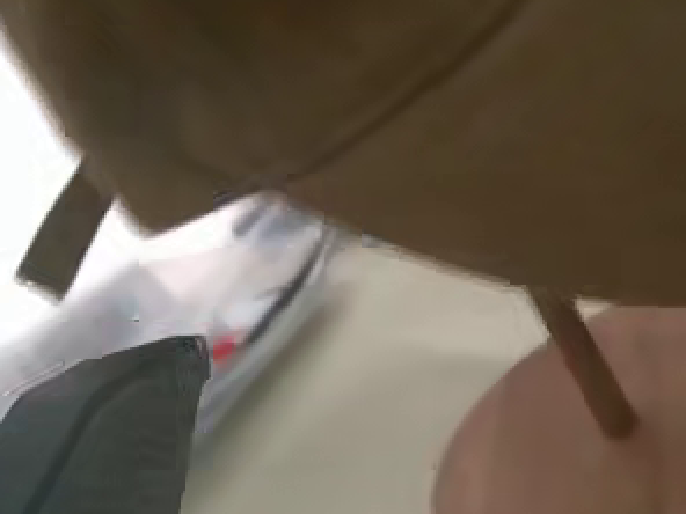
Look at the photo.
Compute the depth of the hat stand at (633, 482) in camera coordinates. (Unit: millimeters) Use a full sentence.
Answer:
The camera is separated from the hat stand at (633, 482) by 272 mm.
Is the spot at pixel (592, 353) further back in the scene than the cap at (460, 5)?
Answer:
yep
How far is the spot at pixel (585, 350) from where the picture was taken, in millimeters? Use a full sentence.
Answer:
From the lens, the spot at pixel (585, 350) is about 281 mm away.
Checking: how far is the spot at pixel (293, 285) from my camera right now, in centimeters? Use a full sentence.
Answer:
Along the camera's viewing axis, the spot at pixel (293, 285) is 49.6 cm out.
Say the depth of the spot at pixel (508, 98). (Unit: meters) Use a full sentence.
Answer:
Measured from the camera, the spot at pixel (508, 98) is 0.174 m away.
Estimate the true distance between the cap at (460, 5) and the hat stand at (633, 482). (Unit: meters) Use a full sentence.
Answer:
The cap at (460, 5) and the hat stand at (633, 482) sit about 0.169 m from each other.
